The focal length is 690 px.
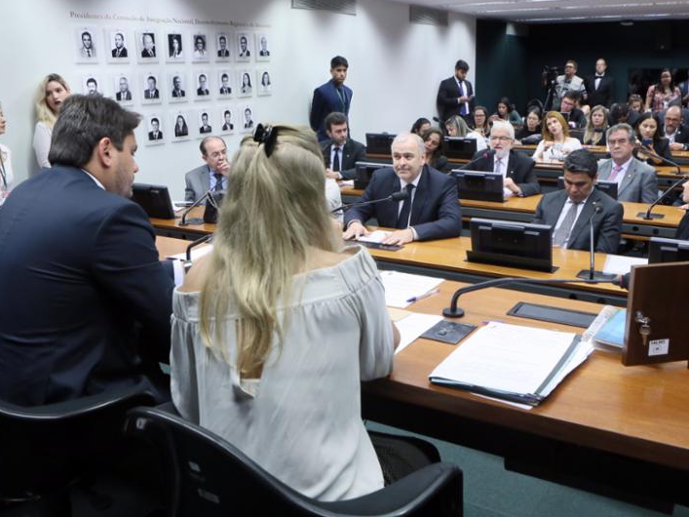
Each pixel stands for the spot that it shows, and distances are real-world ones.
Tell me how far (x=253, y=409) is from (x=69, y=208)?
30.4 inches

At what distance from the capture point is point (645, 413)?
148 cm

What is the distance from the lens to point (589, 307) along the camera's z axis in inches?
88.4

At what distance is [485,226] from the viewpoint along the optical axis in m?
3.13

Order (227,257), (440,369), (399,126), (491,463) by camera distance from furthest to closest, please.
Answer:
(399,126), (491,463), (440,369), (227,257)

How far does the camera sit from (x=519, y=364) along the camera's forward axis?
5.58 ft

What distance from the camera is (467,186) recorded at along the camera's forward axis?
4.85 m

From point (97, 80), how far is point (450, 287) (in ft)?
16.7

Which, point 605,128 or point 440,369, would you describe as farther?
point 605,128

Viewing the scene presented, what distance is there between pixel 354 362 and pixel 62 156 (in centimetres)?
107

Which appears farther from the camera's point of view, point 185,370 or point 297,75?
point 297,75

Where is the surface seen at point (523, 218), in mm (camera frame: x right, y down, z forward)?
(1226, -270, 4696)

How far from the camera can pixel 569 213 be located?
3.87m

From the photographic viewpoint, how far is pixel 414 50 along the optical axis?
1140 cm

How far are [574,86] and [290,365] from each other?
12.8m

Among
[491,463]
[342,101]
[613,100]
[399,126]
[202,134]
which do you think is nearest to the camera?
[491,463]

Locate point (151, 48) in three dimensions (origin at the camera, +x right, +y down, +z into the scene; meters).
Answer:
(-1.91, -2.08, 6.89)

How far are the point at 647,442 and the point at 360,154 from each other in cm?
601

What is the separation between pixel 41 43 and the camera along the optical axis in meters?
5.90

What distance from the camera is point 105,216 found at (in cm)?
175

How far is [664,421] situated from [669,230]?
3.05 meters

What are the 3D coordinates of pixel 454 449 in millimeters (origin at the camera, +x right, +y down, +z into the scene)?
(456, 787, 2858)
